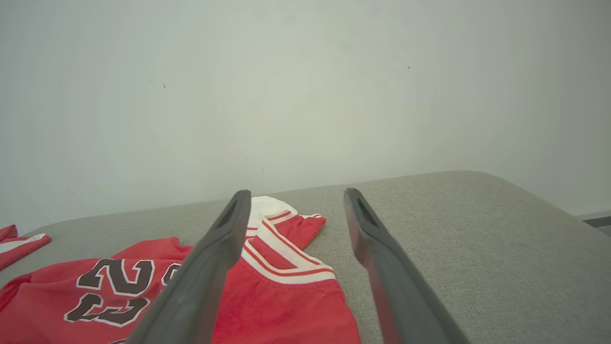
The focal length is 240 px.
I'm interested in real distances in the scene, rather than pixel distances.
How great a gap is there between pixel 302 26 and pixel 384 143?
0.32m

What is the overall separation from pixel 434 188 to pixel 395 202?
0.09 m

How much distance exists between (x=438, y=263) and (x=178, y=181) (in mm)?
633

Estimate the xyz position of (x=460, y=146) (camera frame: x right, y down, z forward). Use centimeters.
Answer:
(38.3, -10.6, 57.5)

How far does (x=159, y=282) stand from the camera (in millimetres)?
240

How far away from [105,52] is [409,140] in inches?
29.51

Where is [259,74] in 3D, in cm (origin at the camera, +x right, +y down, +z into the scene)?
(-10.7, -26.0, 52.6)

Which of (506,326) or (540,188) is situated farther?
(540,188)

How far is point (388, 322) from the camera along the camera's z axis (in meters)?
0.06

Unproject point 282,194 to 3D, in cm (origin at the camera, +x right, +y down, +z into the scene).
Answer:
(-4.9, 0.9, 46.9)

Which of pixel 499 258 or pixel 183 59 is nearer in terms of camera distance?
pixel 499 258

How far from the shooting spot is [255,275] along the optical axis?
0.23 metres

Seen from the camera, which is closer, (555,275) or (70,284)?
(555,275)

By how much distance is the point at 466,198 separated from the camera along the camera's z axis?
1.191 ft

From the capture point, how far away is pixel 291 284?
226 mm

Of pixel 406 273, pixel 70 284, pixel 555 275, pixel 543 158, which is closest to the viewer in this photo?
pixel 406 273

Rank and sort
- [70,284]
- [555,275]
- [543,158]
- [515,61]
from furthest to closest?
[543,158]
[515,61]
[70,284]
[555,275]

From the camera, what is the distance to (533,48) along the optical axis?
0.49 metres

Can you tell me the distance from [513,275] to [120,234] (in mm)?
552

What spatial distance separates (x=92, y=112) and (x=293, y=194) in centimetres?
56.5

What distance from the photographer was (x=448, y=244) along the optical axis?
0.884ft

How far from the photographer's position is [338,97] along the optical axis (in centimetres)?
53.9

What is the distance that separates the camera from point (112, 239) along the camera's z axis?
1.258ft
